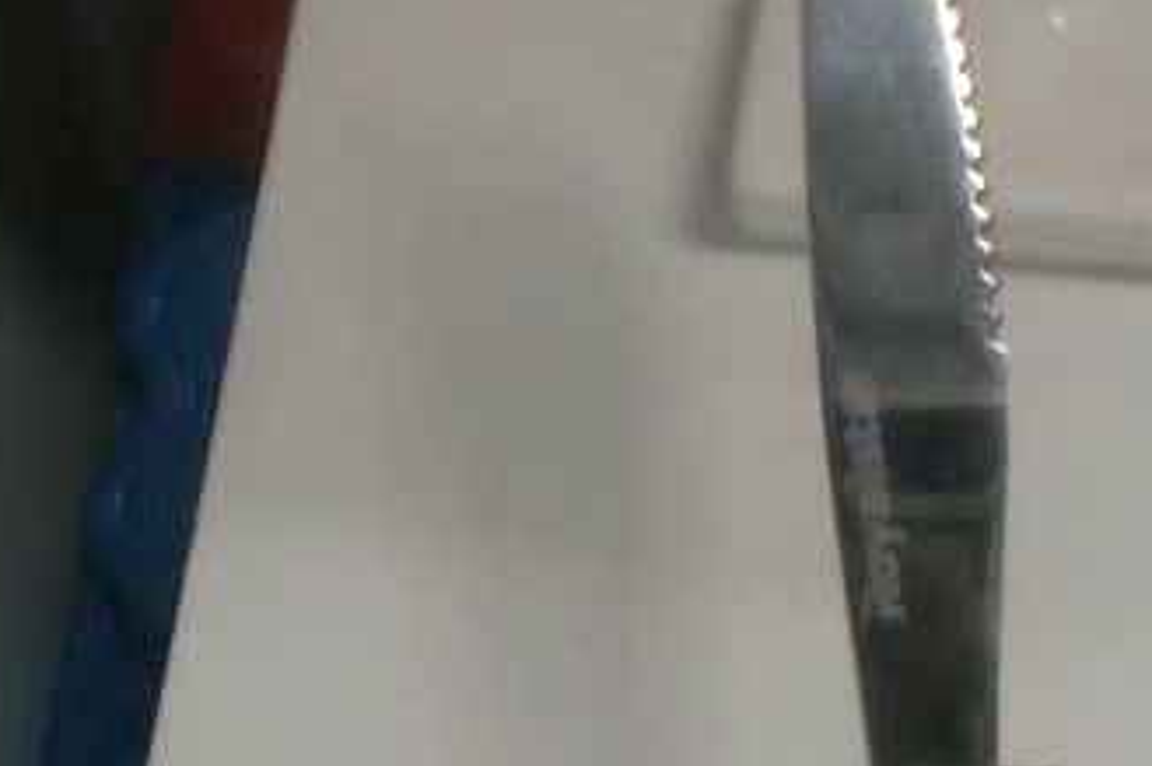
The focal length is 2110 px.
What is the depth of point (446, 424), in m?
0.311
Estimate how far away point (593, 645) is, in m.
0.305
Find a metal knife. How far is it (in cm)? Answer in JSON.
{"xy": [894, 183], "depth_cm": 16.0}
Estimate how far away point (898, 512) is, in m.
0.169
